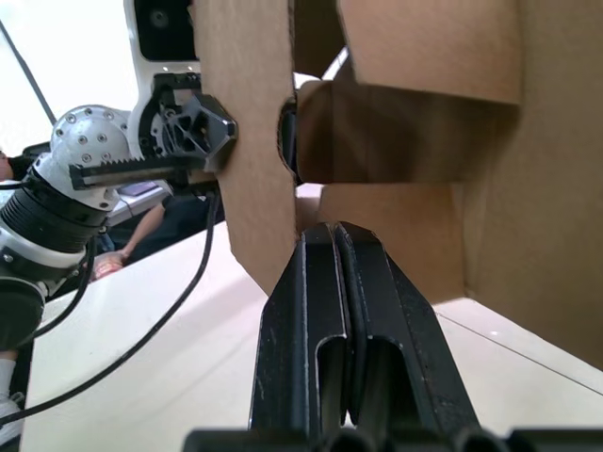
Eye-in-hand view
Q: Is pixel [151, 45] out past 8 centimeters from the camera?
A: Yes.
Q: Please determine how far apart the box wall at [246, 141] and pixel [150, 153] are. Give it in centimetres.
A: Roughly 10.0 centimeters.
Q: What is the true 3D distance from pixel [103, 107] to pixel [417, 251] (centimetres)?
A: Roughly 21.9 centimeters.
